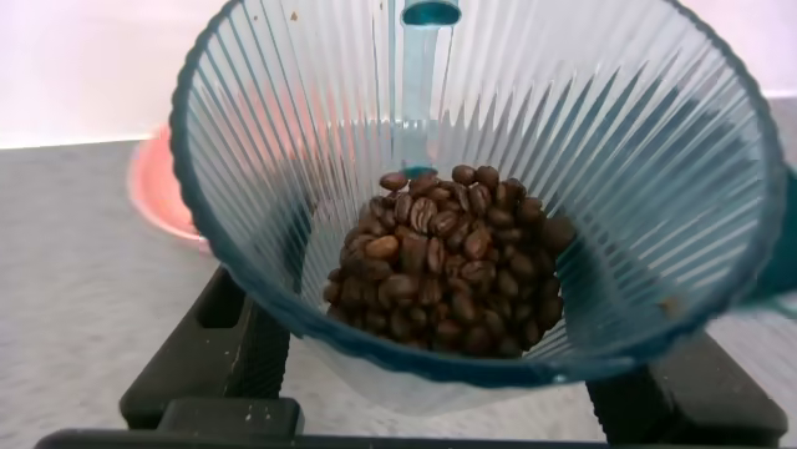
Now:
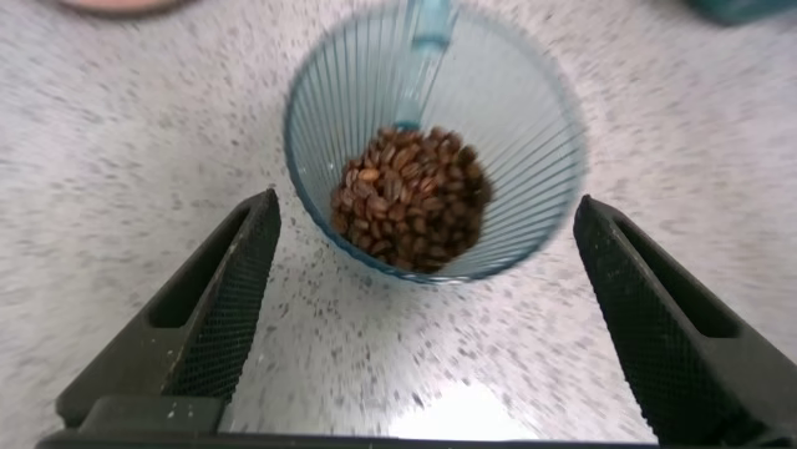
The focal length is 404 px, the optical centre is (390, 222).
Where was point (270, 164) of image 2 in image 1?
[305, 368]
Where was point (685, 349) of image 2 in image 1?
on the gripper
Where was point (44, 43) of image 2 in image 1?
[187, 262]
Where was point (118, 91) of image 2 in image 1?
hidden
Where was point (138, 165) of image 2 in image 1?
hidden
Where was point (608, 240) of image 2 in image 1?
on the gripper
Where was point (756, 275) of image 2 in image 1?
out of view
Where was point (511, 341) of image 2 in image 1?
out of view
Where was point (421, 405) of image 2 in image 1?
out of view
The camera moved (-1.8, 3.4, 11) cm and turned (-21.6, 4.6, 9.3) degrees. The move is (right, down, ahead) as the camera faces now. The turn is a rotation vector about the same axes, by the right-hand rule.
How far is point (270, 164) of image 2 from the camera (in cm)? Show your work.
In image 1: (305, 368)
Lens distortion: small
Corrected for the turn = (305, 368) rotated by (21.6, -4.6, -9.3) degrees = (289, 225)
Shift in y = 225 - 164 = 61 px
Pixels from centre = 225 - 222 = 3 px
Depth = (focal length * move down - pixels from centre * move ahead) / shift = (404 * 3.4 - 3 * 11) / 61 = (1373.6 - 33) / 61 = 1340.6 / 61 = 22.0 cm
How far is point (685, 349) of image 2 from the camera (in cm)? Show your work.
In image 1: it moves with the camera, so can't triangulate
Depth by eye: about 7.5 cm
